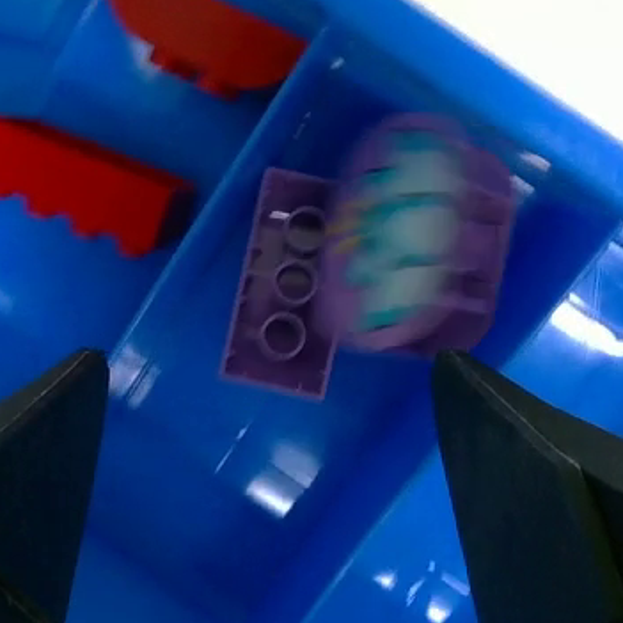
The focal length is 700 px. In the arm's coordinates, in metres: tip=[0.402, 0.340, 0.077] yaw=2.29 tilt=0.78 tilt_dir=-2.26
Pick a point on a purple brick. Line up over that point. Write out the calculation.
Purple brick: pixel (277, 350)
Spot straight below the gripper: (302, 317)
Offset right in the image ~ -0.008 m
Offset up in the image ~ -0.010 m
Image right, in the arm's axes = (cos(yaw), sin(yaw)) = (cos(2.29), sin(2.29)) = (-0.659, 0.752)
Image up, in the arm's axes = (-sin(yaw), cos(yaw)) = (-0.752, -0.659)
Move = offset right * image right + offset up * image up = -0.008 * (-0.659, 0.752) + (-0.010) * (-0.752, -0.659) = (0.013, 0.001) m
New position = tip + move = (0.402, 0.340) + (0.013, 0.001) = (0.415, 0.341) m
Distance to move = sqrt(0.013**2 + 0.001**2) = 0.013 m
Already lined up (within 0.02 m)? 0.013 < 0.02, so yes
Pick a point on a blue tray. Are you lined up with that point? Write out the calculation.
Blue tray: pixel (274, 536)
Spot straight below the gripper: (302, 317)
Offset right in the image ~ -0.014 m
Offset up in the image ~ -0.082 m
Image right, in the arm's axes = (cos(yaw), sin(yaw)) = (cos(2.29), sin(2.29)) = (-0.659, 0.752)
Image up, in the arm's axes = (-sin(yaw), cos(yaw)) = (-0.752, -0.659)
Move = offset right * image right + offset up * image up = -0.014 * (-0.659, 0.752) + (-0.082) * (-0.752, -0.659) = (0.071, 0.044) m
New position = tip + move = (0.402, 0.340) + (0.071, 0.044) = (0.473, 0.384) m
Distance to move = sqrt(0.071**2 + 0.044**2) = 0.084 m
Lined up (within 0.02 m)? 0.084 >= 0.02, so no
